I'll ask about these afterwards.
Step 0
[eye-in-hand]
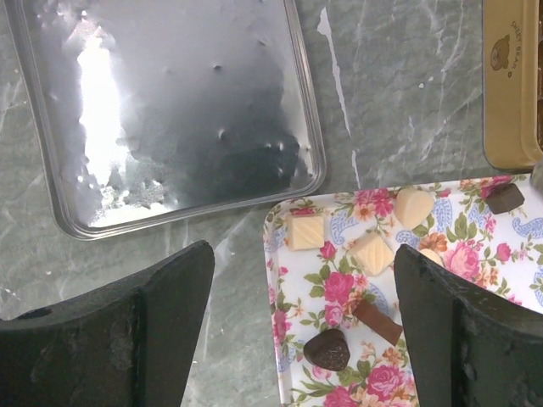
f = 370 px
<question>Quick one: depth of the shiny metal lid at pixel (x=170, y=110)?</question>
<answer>roughly 0.26 meters</answer>
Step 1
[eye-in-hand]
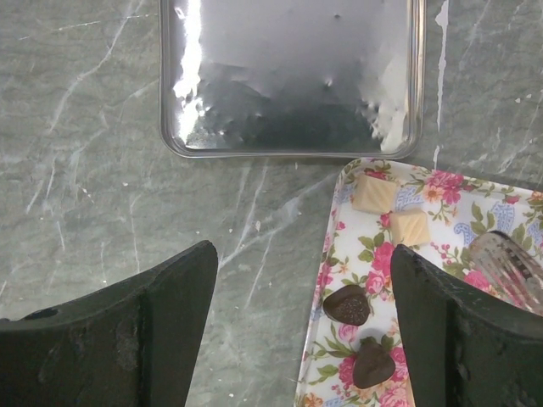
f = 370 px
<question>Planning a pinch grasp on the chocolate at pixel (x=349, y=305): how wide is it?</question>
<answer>roughly 0.03 meters</answer>
